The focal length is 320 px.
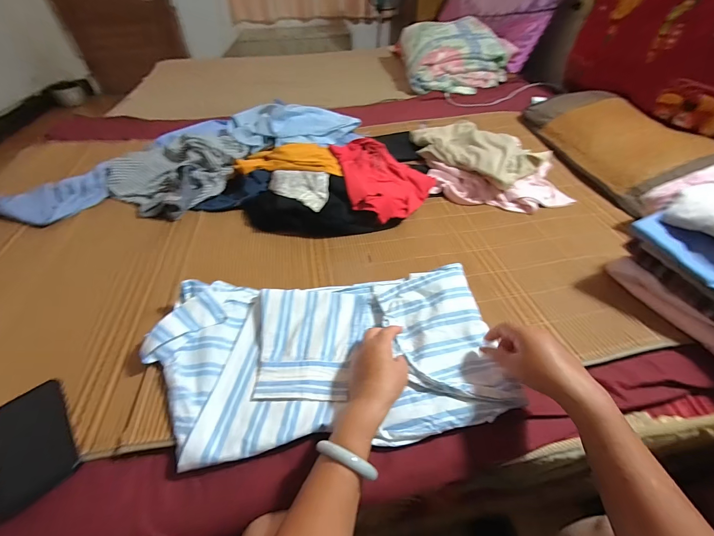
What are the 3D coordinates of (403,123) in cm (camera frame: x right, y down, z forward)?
(16.1, -50.0, 110.0)

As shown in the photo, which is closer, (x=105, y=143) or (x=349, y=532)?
(x=349, y=532)

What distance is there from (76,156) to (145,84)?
25.55 inches

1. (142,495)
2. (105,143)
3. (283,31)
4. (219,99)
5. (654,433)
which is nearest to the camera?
(142,495)

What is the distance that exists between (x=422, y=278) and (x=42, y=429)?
0.585 meters

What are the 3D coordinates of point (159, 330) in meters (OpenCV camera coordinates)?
(-0.301, 0.095, 0.483)

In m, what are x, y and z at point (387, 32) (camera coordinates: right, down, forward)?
(0.234, -1.777, 2.405)

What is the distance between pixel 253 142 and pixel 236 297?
523 mm

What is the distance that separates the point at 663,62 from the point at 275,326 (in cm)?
133.6

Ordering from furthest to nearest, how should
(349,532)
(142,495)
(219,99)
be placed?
(219,99) → (142,495) → (349,532)

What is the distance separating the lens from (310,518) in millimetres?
309

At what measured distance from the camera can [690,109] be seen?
35.18 inches

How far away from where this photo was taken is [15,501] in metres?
0.365

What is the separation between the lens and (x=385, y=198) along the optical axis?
2.368 ft

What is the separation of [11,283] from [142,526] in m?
0.535

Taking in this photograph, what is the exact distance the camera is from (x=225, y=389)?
459mm

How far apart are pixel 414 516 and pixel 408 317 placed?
30.4 centimetres

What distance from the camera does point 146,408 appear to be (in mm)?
441

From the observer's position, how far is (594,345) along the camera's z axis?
51.1 centimetres

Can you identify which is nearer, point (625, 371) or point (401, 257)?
point (625, 371)

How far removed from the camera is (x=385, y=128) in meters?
1.085

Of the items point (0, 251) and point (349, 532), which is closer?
point (349, 532)

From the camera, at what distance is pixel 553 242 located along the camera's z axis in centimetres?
71.5
